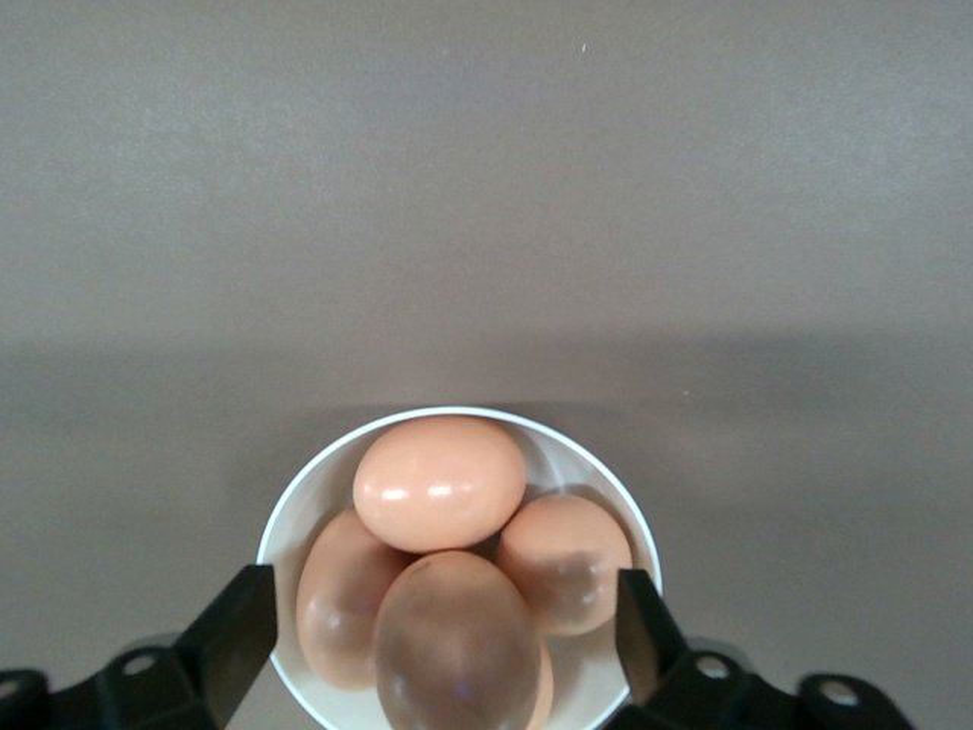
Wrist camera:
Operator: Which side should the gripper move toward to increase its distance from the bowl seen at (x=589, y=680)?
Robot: left
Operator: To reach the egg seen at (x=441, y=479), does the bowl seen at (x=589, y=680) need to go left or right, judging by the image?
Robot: left
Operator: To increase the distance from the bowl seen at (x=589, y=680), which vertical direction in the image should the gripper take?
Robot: up
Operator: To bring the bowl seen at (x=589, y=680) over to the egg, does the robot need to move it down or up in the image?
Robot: up
